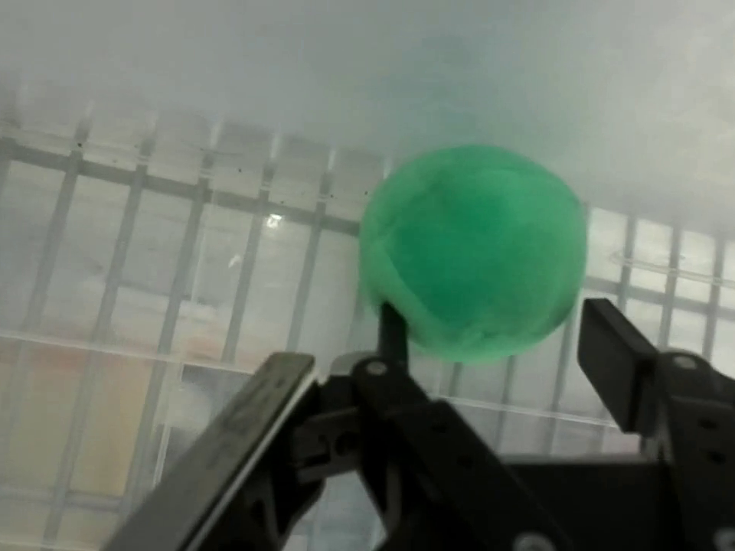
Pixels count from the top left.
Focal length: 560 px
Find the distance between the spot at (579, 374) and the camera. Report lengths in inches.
8.0 inches
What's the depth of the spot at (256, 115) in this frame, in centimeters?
18.3 centimeters
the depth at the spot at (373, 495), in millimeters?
113 millimeters
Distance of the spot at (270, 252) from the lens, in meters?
0.195 meters
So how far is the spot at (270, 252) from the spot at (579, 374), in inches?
4.8 inches
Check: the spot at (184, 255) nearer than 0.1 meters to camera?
no
